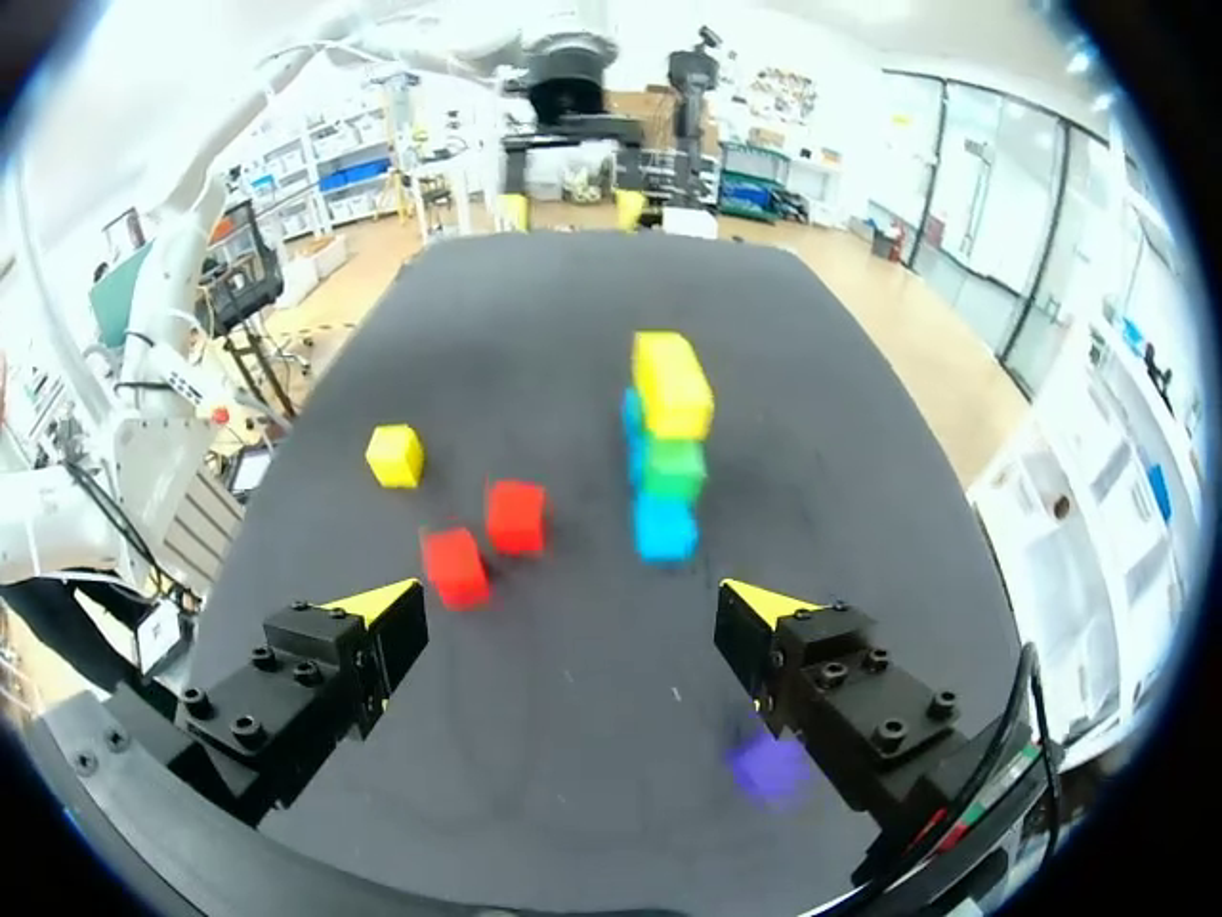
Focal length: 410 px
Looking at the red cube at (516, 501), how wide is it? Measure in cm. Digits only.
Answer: 3.3
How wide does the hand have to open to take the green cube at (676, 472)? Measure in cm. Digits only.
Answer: 3.5
